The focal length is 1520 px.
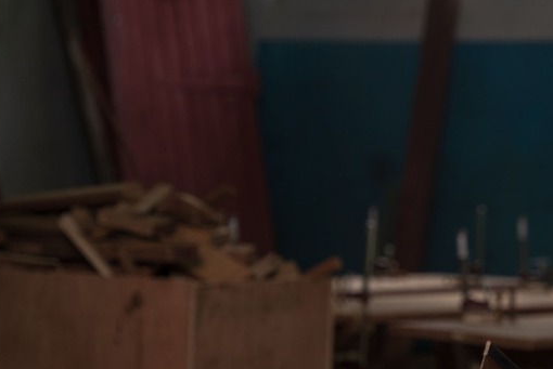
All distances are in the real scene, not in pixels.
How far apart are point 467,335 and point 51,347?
1.64 metres

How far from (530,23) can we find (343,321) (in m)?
4.12

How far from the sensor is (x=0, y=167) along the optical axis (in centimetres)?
996

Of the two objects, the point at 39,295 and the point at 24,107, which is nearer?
the point at 39,295

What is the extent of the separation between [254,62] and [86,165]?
1.56m

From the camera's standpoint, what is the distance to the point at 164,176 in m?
9.85

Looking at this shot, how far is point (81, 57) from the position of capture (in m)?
9.91

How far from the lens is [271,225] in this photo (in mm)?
10833

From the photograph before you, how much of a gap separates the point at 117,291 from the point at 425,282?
2851 millimetres

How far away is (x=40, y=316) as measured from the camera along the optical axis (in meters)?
5.67

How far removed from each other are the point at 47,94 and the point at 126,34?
78cm

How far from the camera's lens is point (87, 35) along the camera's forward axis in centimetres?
1016

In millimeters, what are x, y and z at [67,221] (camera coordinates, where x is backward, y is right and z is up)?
(-5758, -777, -139)

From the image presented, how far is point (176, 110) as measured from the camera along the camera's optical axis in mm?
10008

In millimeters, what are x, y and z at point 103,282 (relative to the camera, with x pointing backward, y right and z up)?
(-5514, -619, -355)

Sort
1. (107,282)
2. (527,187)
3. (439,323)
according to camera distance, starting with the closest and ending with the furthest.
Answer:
(107,282)
(439,323)
(527,187)

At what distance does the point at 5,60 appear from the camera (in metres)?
9.99

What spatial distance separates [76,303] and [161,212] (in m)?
0.61

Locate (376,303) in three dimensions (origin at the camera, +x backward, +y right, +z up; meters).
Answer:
(-7.03, 0.46, -0.55)

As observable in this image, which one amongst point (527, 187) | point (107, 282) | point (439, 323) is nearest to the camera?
point (107, 282)

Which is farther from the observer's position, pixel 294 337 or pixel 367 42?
pixel 367 42

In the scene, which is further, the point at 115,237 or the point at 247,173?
the point at 247,173

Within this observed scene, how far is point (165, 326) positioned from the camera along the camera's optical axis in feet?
17.5
